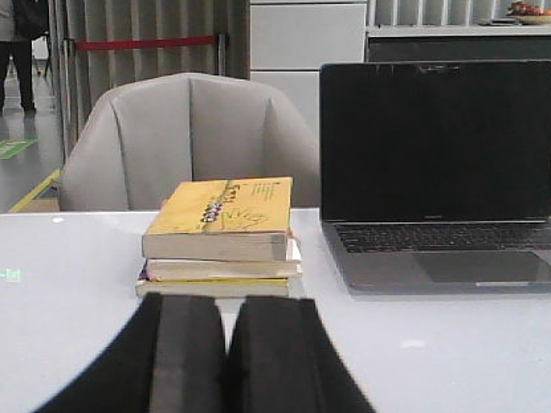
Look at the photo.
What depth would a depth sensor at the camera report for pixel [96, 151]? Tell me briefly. Looks like 46.0 in.
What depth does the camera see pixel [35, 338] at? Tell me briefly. Close to 23.0 in.
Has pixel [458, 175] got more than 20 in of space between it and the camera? yes
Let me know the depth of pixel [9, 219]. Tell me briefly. 36.3 in or so.
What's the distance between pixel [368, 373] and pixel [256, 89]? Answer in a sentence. The distance is about 32.1 in.
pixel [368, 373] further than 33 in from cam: no
